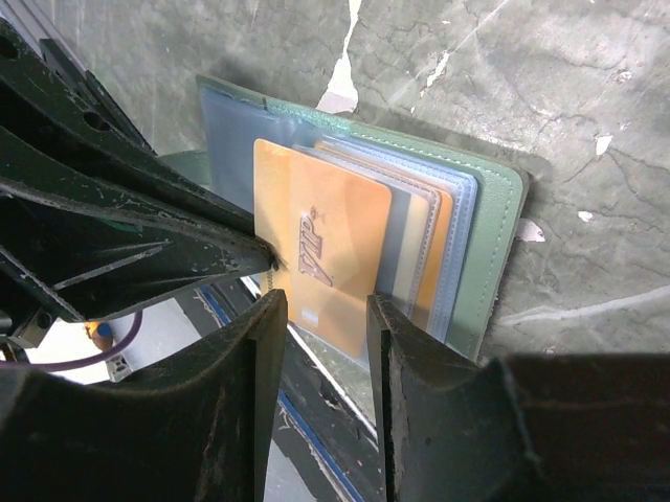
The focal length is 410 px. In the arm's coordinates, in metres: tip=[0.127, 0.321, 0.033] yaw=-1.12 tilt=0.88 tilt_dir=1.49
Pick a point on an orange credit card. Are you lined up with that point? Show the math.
Orange credit card: pixel (325, 241)
Where the gripper would land if lowered vertically: (352, 285)
Offset right in the image ~ -0.011 m
Offset up in the image ~ 0.016 m
Image right, in the arm's axes = (cos(yaw), sin(yaw)) = (cos(-1.12), sin(-1.12)) = (0.436, -0.900)
Image up, in the arm's axes = (-sin(yaw), cos(yaw)) = (0.900, 0.436)
Move = offset right * image right + offset up * image up = -0.011 * (0.436, -0.900) + 0.016 * (0.900, 0.436) = (0.010, 0.017) m
Target = tip + move = (0.127, 0.321) + (0.010, 0.017) = (0.137, 0.338) m
Length of the move = sqrt(0.010**2 + 0.017**2) = 0.01972 m
Lined up (within 0.02 m)? 0.01972 < 0.02, so yes
